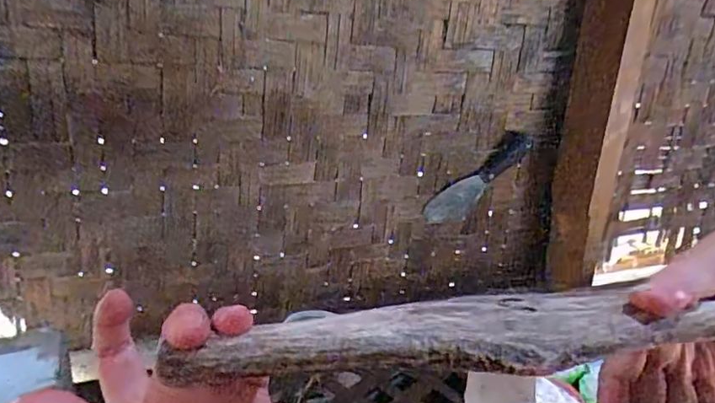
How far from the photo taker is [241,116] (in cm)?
68.8

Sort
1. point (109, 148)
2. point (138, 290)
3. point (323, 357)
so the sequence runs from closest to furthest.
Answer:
point (323, 357)
point (109, 148)
point (138, 290)

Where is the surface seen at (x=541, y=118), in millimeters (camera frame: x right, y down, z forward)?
(276, -125, 849)

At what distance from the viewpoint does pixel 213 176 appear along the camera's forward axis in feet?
2.33

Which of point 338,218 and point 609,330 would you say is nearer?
point 609,330

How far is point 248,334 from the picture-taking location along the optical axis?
23.8 cm

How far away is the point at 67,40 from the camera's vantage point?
60.2cm

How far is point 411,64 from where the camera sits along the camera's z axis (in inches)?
28.69

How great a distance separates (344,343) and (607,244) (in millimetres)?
933

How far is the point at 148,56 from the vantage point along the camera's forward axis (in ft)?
2.08

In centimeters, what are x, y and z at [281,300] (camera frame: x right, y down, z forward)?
(-11.1, 14.5, 82.8)

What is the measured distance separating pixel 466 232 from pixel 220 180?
397mm

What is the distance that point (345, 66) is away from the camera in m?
0.70

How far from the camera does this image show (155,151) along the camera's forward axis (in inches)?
26.54

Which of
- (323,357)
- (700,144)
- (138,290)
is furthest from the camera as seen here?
(700,144)

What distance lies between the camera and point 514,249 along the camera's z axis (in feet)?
3.07

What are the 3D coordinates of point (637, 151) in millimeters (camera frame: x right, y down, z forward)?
(485, -87, 977)

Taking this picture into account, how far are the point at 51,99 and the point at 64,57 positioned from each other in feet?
0.16

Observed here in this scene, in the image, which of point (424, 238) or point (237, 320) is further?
point (424, 238)

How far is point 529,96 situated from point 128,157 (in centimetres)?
55.3

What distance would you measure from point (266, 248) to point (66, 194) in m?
0.26

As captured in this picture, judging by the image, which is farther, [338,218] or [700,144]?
[700,144]

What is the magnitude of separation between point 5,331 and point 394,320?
69.9 centimetres
